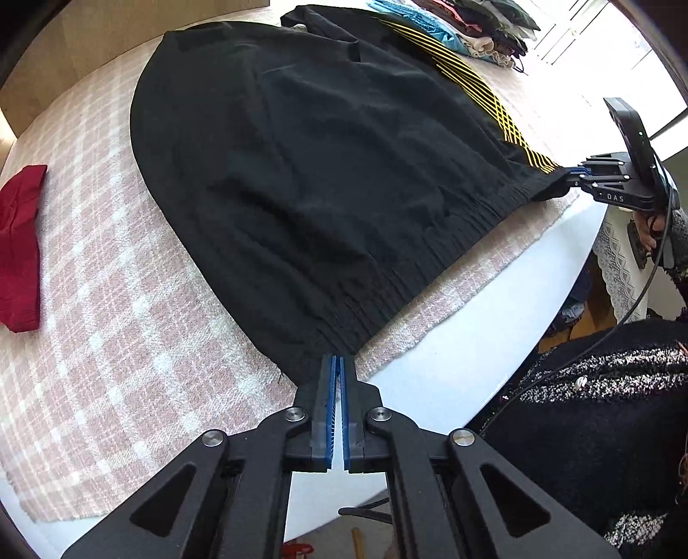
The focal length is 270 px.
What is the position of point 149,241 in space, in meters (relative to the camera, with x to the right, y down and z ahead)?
(-0.165, -0.043, 0.183)

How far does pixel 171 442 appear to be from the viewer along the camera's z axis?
154 mm

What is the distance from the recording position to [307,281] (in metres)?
0.186

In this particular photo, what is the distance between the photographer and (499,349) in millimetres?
225

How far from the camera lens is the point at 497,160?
25.3 centimetres

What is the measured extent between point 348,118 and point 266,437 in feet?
0.816

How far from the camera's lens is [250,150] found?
0.593ft

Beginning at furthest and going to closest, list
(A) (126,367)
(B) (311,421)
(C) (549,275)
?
1. (C) (549,275)
2. (A) (126,367)
3. (B) (311,421)

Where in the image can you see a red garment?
[19,245]

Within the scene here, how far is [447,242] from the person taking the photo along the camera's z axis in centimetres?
21.5

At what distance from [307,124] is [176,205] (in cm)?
13.3

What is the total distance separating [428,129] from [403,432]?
28.5 cm

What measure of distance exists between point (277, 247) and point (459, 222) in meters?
0.163

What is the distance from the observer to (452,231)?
21.8cm

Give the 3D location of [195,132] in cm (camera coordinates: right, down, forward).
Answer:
(-12.6, -13.9, 17.5)

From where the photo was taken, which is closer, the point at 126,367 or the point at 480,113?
the point at 126,367

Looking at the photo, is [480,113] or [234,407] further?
[480,113]

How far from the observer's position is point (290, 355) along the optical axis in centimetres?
17.3

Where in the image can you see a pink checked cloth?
(107,322)
